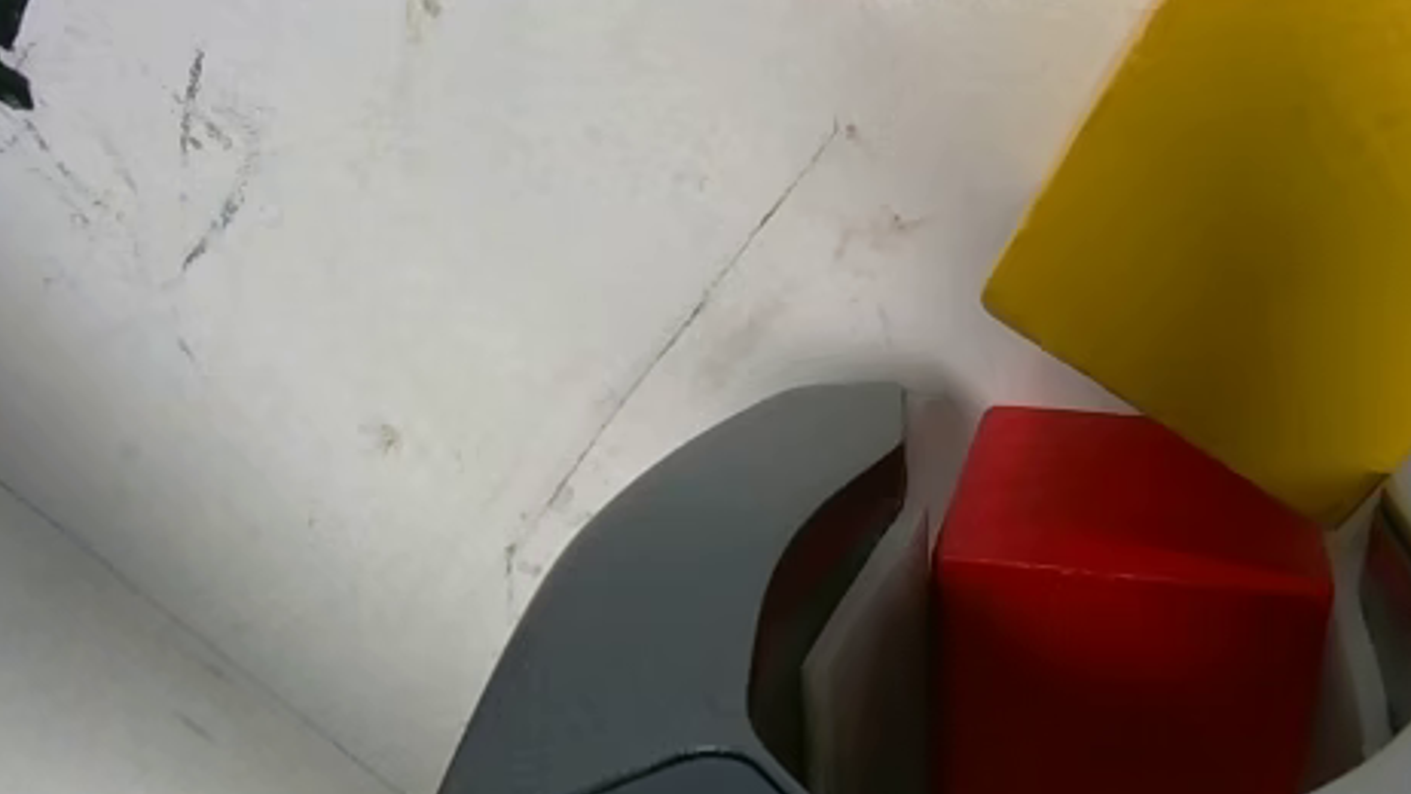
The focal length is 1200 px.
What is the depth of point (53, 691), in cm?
21.8
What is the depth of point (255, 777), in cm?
21.9
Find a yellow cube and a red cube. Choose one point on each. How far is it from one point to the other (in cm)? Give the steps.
Yellow cube: at (1317, 196), depth ≈ 9.7 cm
Red cube: at (1128, 600), depth ≈ 10.9 cm
Gap in the image plane ≈ 3.6 cm
Depth gap = 10.9 − 9.7 = 1.2 cm
Distance = √(gap in the image plane² + depth gap²) = √(3.6² + 1.2²) = 3.8 cm
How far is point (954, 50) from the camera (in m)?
0.130
